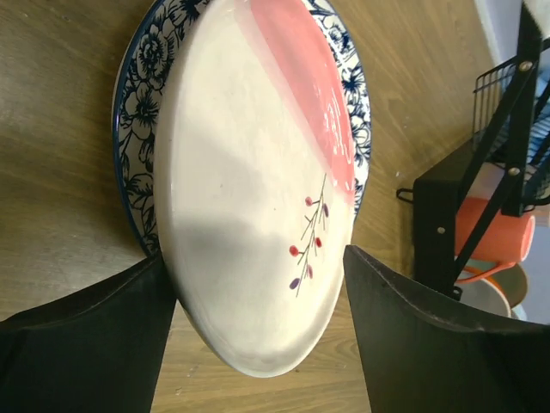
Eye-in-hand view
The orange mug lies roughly 36.3cm from the fingertips.
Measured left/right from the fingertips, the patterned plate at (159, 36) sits 5.0cm left.
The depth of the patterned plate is 15.8cm.
